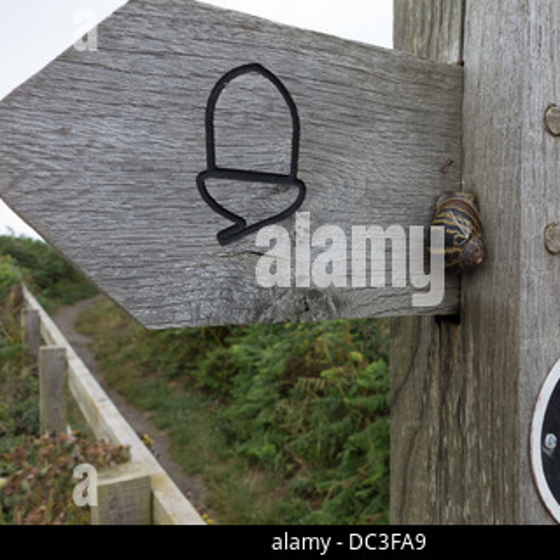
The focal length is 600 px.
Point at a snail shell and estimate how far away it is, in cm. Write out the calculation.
Pixel: (461, 231)
Opposite edges: (455, 193), (468, 270)
Span in pixels = sqrt((468 - 455)^2 + (270 - 193)^2) = 78 px
Physical span ≈ 3.3 cm
Depth = focal length * physical span / span in pixels = 600 * 3.3 / 78 = 25.4 cm
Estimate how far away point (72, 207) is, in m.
0.216
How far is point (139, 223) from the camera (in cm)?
22.3
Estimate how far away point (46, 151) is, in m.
0.213
